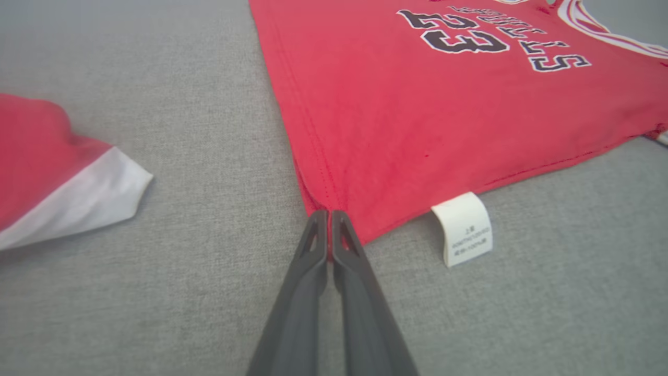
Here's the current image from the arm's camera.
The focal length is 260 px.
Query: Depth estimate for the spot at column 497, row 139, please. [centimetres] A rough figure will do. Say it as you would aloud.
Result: Fifteen centimetres
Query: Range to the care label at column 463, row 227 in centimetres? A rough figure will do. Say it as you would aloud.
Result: Eleven centimetres
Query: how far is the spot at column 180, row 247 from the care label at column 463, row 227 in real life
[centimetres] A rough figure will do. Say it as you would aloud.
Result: Thirteen centimetres
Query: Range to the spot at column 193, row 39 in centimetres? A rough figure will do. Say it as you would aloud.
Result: Twenty centimetres
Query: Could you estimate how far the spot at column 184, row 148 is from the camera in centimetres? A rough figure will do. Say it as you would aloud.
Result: Fourteen centimetres
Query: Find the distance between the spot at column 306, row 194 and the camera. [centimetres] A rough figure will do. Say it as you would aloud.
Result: Twelve centimetres
